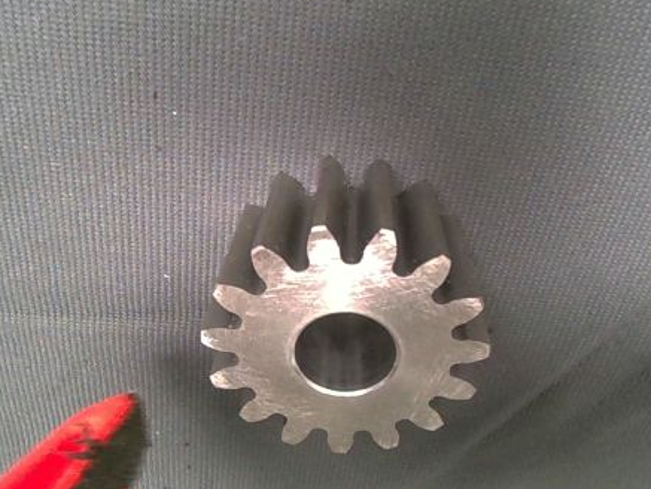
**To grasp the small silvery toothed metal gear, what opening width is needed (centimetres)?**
~3.9 centimeters

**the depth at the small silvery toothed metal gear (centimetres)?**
~7.7 centimeters

